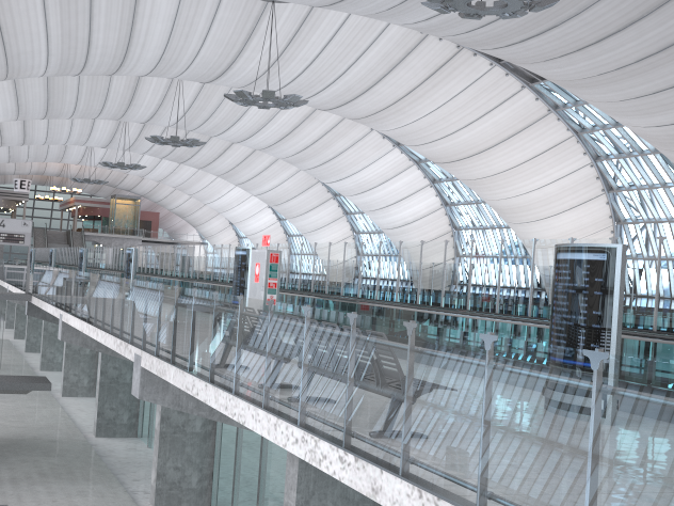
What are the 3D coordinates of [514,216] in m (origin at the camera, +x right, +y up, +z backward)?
(11.10, 2.31, -60.32)

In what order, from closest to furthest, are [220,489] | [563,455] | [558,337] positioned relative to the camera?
1. [563,455]
2. [558,337]
3. [220,489]

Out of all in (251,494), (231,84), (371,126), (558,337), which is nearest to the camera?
(558,337)

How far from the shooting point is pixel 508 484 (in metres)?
5.32

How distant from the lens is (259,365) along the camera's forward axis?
9317 millimetres

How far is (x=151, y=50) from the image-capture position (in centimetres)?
4769

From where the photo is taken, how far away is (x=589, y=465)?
4.71m

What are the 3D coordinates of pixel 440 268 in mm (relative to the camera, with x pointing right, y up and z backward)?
(2031, -305, -18763)

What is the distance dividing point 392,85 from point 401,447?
153 feet

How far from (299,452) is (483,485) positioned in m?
2.97

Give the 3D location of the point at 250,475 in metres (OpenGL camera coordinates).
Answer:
(-2.10, -5.35, -22.64)

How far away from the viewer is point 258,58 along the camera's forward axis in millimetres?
49448

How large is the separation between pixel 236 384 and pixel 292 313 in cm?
175

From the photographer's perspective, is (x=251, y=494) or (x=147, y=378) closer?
(x=147, y=378)

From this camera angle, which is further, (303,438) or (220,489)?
(220,489)

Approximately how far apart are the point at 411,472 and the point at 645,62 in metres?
34.9

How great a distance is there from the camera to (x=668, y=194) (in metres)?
52.0

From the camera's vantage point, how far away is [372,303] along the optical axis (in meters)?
17.9

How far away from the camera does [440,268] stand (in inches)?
739

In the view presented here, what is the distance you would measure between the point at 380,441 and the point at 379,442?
0.02 m

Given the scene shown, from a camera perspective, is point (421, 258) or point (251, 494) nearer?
point (421, 258)

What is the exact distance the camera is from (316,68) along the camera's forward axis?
50.6m

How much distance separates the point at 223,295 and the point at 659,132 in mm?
36282
